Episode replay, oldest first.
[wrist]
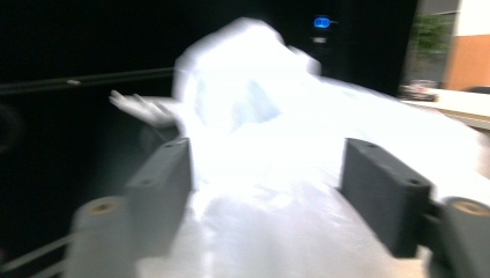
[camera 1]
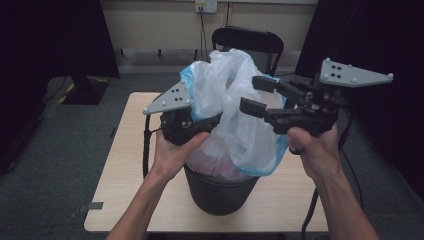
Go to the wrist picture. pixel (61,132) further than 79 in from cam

No.

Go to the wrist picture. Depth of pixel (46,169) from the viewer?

Its depth is about 40.0 in.

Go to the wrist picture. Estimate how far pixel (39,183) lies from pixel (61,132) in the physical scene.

Approximately 9.0 in.

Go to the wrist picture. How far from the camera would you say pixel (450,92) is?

I'd estimate 75.1 in.

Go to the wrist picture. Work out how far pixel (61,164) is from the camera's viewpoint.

40.2 in, roughly.

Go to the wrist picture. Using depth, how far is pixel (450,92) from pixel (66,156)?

They're about 98.9 in apart.

